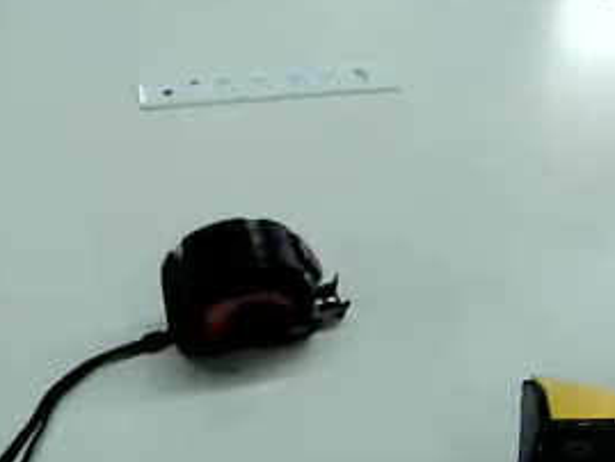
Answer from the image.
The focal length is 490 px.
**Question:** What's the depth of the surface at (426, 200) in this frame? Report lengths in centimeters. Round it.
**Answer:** 42

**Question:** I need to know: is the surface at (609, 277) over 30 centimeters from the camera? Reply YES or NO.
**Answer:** YES

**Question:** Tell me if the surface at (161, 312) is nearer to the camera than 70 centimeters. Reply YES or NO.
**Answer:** YES

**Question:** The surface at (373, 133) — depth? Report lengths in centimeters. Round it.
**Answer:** 47

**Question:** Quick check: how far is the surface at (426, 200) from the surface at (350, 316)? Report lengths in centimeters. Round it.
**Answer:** 14

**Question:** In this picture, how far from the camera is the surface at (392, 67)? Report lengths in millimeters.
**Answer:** 582

